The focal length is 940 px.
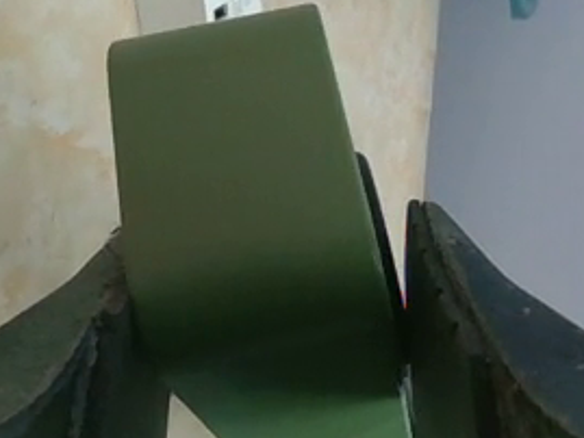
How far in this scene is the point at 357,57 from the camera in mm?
609

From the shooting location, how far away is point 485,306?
0.100 meters

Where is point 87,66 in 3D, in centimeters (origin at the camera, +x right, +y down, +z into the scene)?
(-7.5, -5.6, 33.8)

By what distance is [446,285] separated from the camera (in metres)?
0.109

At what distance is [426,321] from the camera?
0.114m

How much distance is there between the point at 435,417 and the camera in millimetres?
109

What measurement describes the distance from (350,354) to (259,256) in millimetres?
21

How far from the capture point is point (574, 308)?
823mm

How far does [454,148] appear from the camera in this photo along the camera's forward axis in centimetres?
85.2

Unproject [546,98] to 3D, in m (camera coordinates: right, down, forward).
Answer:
(0.225, -0.108, 0.825)

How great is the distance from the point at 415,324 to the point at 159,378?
1.28 inches

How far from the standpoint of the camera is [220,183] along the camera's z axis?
0.378 feet

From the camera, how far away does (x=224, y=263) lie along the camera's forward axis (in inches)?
4.46

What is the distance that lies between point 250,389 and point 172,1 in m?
0.251

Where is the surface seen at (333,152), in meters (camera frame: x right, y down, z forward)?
(0.005, -0.008, 0.117)

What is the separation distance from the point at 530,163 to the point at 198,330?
0.753 metres
